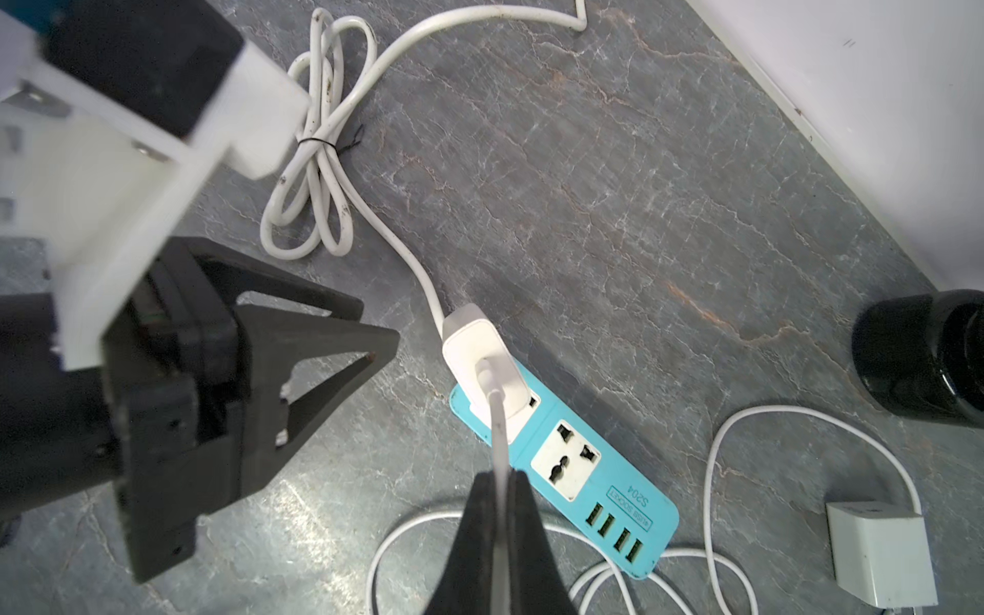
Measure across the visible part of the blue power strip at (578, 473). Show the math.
Actual size ≈ 4.7 cm
Edge pixels: (551, 503), (607, 442)
Apparent size = sqrt((607 - 551)^2 + (503 - 442)^2) = 83 px
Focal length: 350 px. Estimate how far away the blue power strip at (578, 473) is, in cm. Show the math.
Depth = focal length * actual size / apparent size = 350 * 4.7 / 83 = 19.8 cm
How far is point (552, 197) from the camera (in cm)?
26.9
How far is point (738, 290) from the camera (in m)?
0.272
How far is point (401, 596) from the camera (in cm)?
21.5
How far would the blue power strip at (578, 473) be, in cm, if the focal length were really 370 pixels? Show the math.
Depth = focal length * actual size / apparent size = 370 * 4.7 / 83 = 21.0 cm
